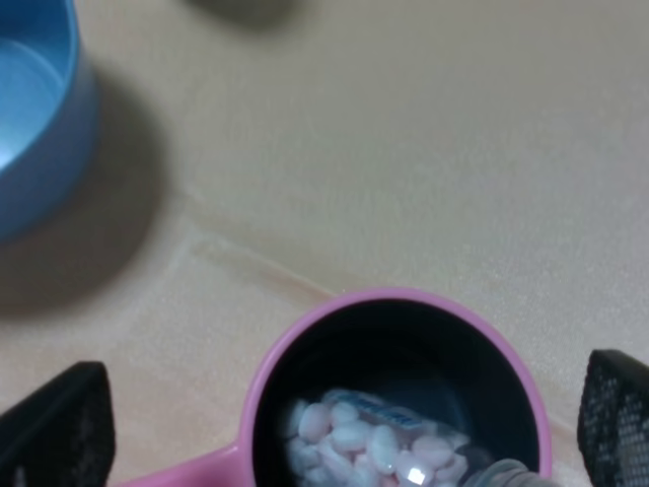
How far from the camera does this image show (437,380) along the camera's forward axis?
216 millimetres

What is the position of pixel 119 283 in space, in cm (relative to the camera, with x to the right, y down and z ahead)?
(-7.4, 1.3, 22.3)

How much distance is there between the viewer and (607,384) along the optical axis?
0.101m

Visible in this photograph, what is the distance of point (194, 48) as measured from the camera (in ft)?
0.847

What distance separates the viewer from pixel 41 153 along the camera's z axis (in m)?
0.199

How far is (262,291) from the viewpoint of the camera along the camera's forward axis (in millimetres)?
229

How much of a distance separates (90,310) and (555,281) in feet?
0.583

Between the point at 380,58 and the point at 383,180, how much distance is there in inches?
2.29

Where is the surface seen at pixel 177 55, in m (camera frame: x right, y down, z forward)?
(-0.060, -0.080, 0.256)

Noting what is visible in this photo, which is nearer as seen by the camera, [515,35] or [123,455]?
[123,455]

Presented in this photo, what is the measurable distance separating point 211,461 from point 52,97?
156 mm

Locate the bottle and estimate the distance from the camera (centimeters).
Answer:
(370, 438), 16.9 centimeters

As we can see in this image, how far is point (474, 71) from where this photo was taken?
273 mm

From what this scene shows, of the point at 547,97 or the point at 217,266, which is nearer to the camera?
the point at 217,266

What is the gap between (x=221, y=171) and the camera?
0.242m

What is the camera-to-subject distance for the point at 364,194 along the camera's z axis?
0.810 ft

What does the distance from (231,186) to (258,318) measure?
0.054m
